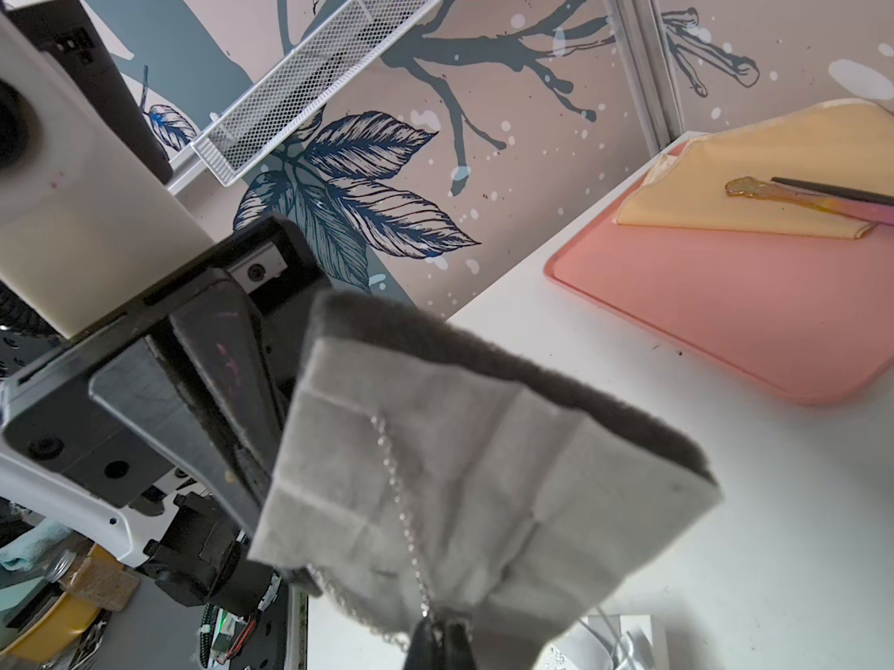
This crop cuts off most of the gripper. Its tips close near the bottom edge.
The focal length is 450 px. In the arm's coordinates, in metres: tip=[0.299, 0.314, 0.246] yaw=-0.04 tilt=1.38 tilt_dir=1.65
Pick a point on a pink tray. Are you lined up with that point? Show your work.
Pink tray: pixel (799, 310)
Where the gripper would land if it went straight down: (440, 643)
Error right in the image ~ 0.209 m
Error up in the image ~ 0.278 m
Image right, in the arm's axes = (cos(yaw), sin(yaw)) = (cos(-0.04), sin(-0.04)) = (0.999, -0.040)
Image up, in the arm's axes = (-sin(yaw), cos(yaw)) = (0.040, 0.999)
Move = error right * image right + error up * image up = 0.209 * (0.999, -0.040) + 0.278 * (0.040, 0.999) = (0.220, 0.269) m
Target = tip + move = (0.299, 0.314) + (0.220, 0.269) = (0.519, 0.583) m
Length of the move = sqrt(0.220**2 + 0.269**2) = 0.348 m
Lined up (within 0.02 m)? 0.348 >= 0.02, so no
